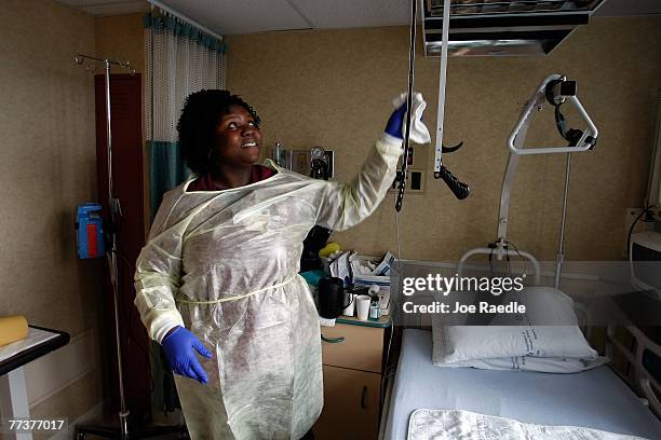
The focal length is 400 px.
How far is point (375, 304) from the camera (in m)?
1.839
